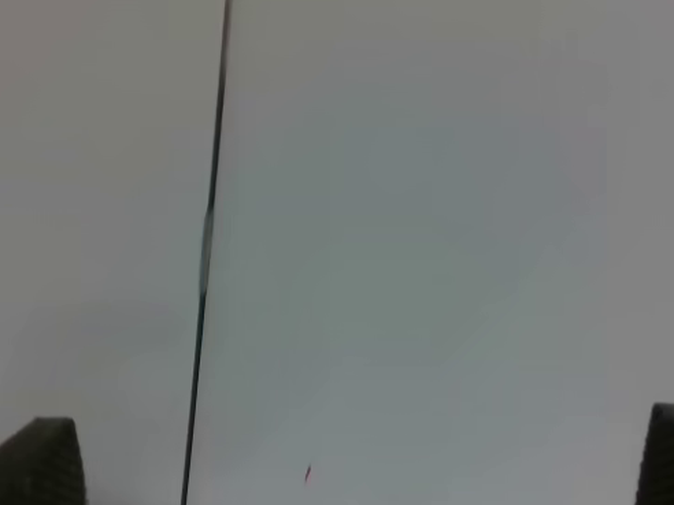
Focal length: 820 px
Operator: How far back from the lens is point [567, 184] in cm? No need to be exact. Tell me briefly.
Robot: The scene depth at point [567, 184] is 45 cm.
Operator: From the camera, how far is point [221, 227] in cm? No need to be exact. Tell me briefly.
Robot: In camera coordinates, point [221, 227] has a depth of 46 cm.
Operator: Tell me the distance from the camera to point [663, 103]. Give it in cm. No need to be exact. Tell me briefly.
Robot: The range from the camera to point [663, 103] is 44 cm.
Operator: Which is closer to where the photo was taken from, point [170, 169] or point [591, 472]? Use a full sentence.
Robot: In the comparison between point [170, 169] and point [591, 472], the closer to the camera is point [170, 169].
Operator: Give the depth of point [574, 446] relative to the camera. Give it in cm. No need to be exact. Tell me briefly.
Robot: The photo places point [574, 446] at a depth of 51 cm.
Operator: Depth to point [595, 210], please. Give it in cm. No need to be exact. Tell me briefly.
Robot: Point [595, 210] is at a depth of 46 cm.
